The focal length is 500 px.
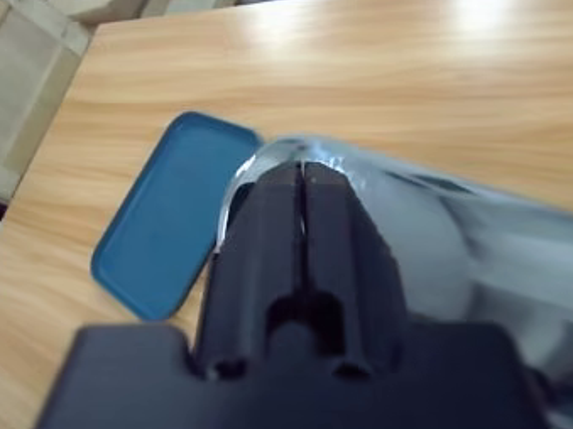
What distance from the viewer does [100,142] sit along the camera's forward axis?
2.381 feet

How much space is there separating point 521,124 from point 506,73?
0.054 metres

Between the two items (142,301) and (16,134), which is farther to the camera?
(16,134)

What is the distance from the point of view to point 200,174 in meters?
0.589

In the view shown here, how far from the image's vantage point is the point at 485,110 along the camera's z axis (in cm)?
43.0

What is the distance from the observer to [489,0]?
1.543 ft

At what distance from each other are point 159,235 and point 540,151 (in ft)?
1.324

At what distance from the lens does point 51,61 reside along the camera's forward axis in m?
1.049

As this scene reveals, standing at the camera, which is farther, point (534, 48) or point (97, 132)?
point (97, 132)

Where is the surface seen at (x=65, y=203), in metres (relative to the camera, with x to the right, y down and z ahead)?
(-0.315, -0.016, 0.716)

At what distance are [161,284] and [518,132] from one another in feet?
1.261

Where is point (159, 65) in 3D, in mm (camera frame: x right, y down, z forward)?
(-184, -217, 727)

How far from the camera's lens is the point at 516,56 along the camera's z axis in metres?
0.433

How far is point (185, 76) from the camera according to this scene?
68.0 cm

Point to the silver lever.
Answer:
(497, 237)

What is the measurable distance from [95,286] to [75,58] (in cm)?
68.0

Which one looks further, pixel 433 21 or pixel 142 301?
pixel 142 301

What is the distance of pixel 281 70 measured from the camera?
0.586 meters
